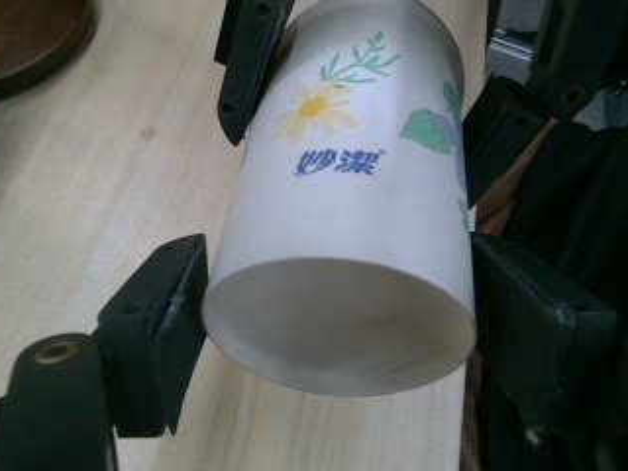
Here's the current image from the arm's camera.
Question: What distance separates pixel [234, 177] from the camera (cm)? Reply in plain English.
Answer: The photo places pixel [234, 177] at a depth of 17.8cm.

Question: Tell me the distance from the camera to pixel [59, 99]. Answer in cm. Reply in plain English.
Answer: The camera is separated from pixel [59, 99] by 17.0cm.

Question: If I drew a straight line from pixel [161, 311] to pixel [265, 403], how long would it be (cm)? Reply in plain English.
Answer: Between pixel [161, 311] and pixel [265, 403], the distance is 9.7cm.

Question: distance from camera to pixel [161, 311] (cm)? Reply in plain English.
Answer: Seen from the camera, pixel [161, 311] lies at a depth of 6.6cm.

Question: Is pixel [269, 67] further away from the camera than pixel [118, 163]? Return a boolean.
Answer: False

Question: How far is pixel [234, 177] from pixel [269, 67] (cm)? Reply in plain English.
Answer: distance from pixel [234, 177] to pixel [269, 67] is roughly 7.6cm

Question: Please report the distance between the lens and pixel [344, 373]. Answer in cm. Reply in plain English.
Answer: Pixel [344, 373] is at a depth of 8.3cm.

